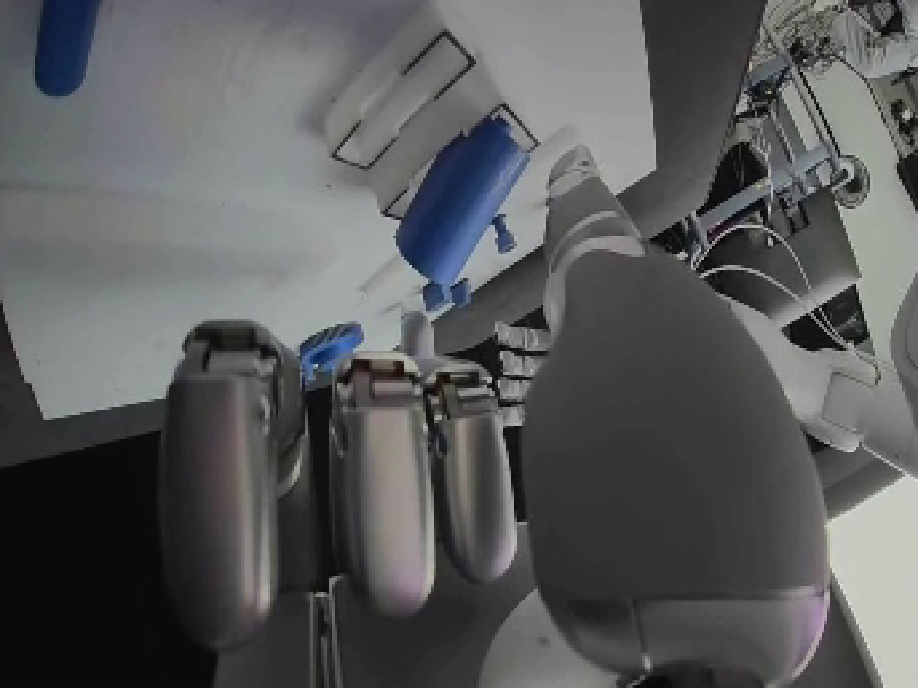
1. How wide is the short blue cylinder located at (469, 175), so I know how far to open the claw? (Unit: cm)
About 3.0 centimeters.
